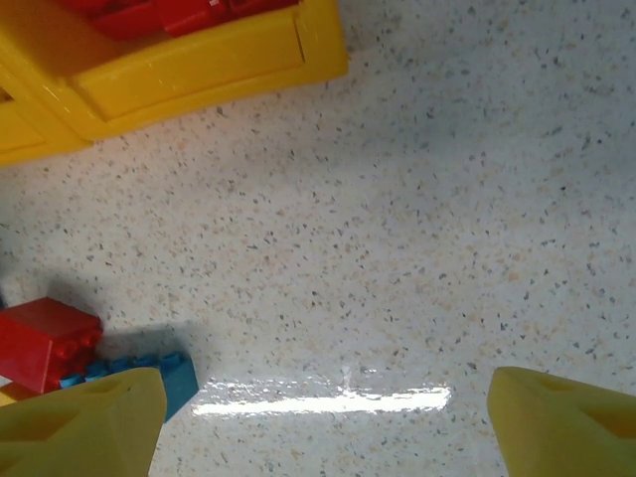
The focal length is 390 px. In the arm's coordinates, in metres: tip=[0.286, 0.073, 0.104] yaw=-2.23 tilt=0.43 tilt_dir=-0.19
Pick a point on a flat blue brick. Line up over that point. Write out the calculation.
Flat blue brick: at (179, 382)
Spot straight below the gripper: (364, 299)
Gap right in the picture ≈ -0.093 m
Gap up in the picture ≈ -0.044 m
Picture right, in the arm's axes = (cos(yaw), sin(yaw)) = (cos(-2.23), sin(-2.23)) = (-0.612, -0.790)
Picture up, in the arm's axes = (-sin(yaw), cos(yaw)) = (0.790, -0.612)
Move = gap right · picture right + gap up · picture up = -0.093 · (-0.612, -0.790) + (-0.044) · (0.790, -0.612) = (0.022, 0.100) m
Target = tip + move = (0.286, 0.073) + (0.022, 0.100) = (0.308, 0.173) m
Distance to move = √(0.022² + 0.100²) = 0.102 m
Lined up to begin with (within 0.02 m)? 0.102 ≥ 0.02, so no
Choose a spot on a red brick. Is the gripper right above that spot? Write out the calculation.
Red brick: at (45, 343)
Spot straight below the gripper: (364, 299)
Gap right in the picture ≈ -0.154 m
Gap up in the picture ≈ -0.021 m
Picture right, in the arm's axes = (cos(yaw), sin(yaw)) = (cos(-2.23), sin(-2.23)) = (-0.612, -0.790)
Picture up, in the arm's axes = (-sin(yaw), cos(yaw)) = (0.790, -0.612)
Move = gap right · picture right + gap up · picture up = -0.154 · (-0.612, -0.790) + (-0.021) · (0.790, -0.612) = (0.078, 0.135) m
Target = tip + move = (0.286, 0.073) + (0.078, 0.135) = (0.364, 0.208) m
Distance to move = √(0.078² + 0.135²) = 0.156 m
Lined up (within 0.02 m)? 0.156 ≥ 0.02, so no
